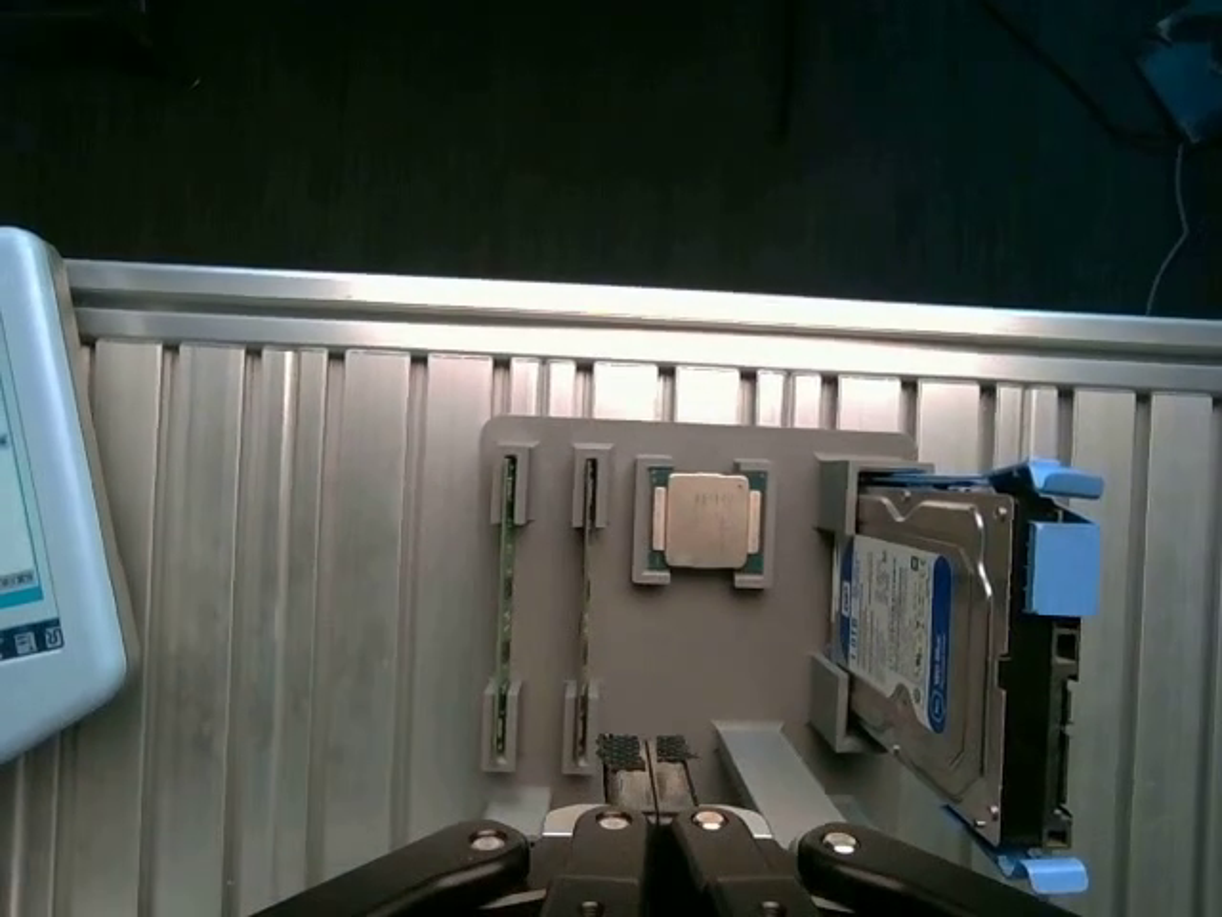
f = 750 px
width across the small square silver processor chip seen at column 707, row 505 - 4 cm
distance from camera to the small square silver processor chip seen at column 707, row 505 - 34 cm
